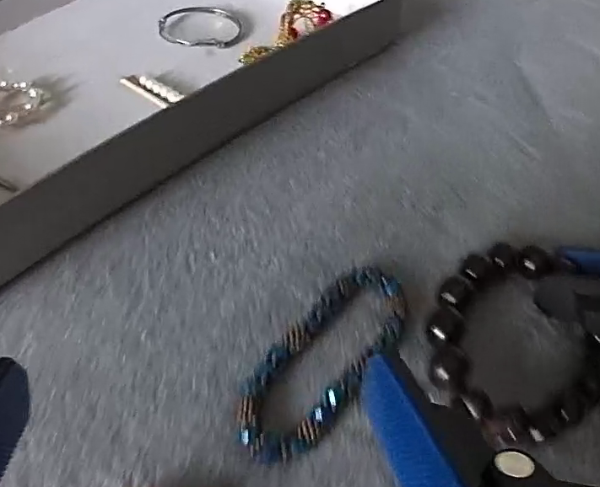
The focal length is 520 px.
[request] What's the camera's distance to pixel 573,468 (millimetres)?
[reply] 143
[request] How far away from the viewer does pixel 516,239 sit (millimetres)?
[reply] 206
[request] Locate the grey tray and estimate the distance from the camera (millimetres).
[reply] 114,177, 174 millimetres
